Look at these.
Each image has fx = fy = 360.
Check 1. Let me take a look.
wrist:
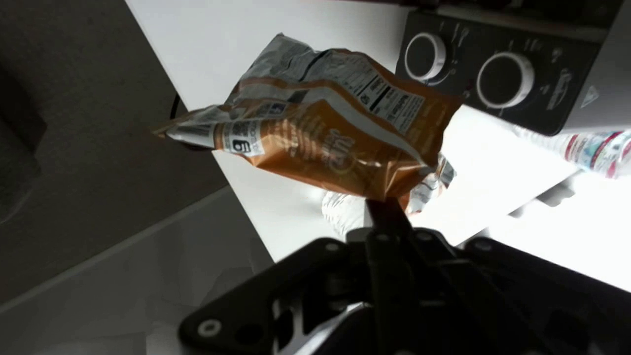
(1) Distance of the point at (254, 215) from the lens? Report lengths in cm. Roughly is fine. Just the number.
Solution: 46
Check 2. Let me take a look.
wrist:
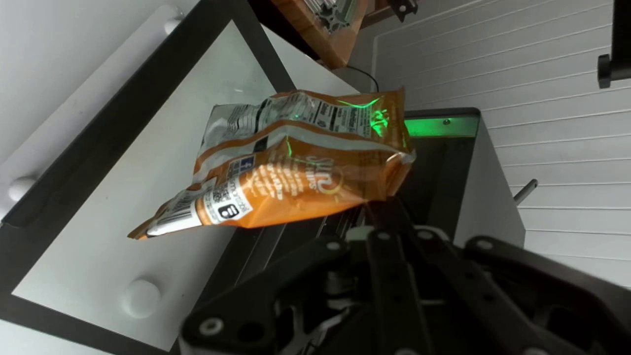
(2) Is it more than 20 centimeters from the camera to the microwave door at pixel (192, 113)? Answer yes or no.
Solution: yes
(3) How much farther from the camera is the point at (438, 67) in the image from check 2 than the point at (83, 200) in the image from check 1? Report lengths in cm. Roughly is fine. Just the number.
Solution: 65
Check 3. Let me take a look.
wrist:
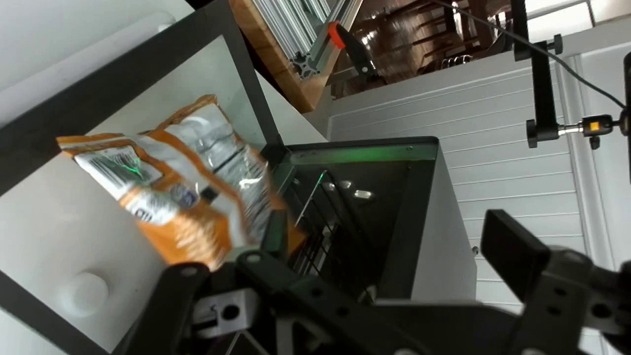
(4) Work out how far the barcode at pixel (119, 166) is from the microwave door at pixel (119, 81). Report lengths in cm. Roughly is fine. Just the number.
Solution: 7
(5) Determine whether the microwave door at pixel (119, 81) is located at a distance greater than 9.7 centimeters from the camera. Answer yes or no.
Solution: yes
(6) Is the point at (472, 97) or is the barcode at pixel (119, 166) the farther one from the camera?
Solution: point at (472, 97)
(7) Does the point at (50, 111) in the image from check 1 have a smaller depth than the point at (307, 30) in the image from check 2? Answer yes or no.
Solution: no
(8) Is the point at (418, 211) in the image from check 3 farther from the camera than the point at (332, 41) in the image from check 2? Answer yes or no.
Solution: no
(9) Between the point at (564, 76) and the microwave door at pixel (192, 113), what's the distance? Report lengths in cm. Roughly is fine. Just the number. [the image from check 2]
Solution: 160
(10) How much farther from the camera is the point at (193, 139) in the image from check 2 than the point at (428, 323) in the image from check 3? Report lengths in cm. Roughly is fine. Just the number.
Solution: 19
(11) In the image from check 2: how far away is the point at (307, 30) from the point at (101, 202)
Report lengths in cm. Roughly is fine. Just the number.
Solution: 34
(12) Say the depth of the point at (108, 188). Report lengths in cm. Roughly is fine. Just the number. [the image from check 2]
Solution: 23
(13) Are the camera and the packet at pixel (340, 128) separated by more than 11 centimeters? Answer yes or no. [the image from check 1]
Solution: yes
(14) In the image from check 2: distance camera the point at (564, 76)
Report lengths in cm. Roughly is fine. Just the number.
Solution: 142
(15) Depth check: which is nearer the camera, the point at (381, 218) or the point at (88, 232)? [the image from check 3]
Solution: point at (88, 232)
